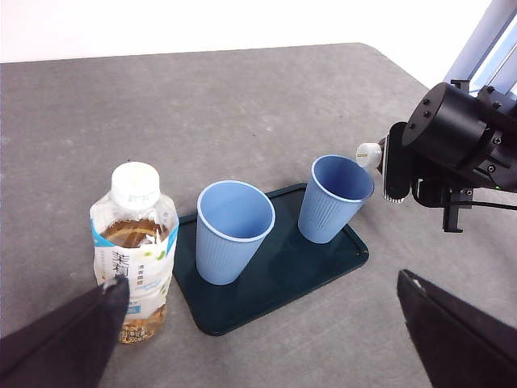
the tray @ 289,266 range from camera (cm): 49.2
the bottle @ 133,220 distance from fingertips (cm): 16.5
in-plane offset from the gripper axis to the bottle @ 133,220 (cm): left: 9.3 / down: 3.7
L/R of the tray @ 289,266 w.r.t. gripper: right
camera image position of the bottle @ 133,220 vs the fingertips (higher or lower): higher
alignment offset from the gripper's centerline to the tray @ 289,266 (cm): right: 3.2 / down: 19.2
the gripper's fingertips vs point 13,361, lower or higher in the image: higher
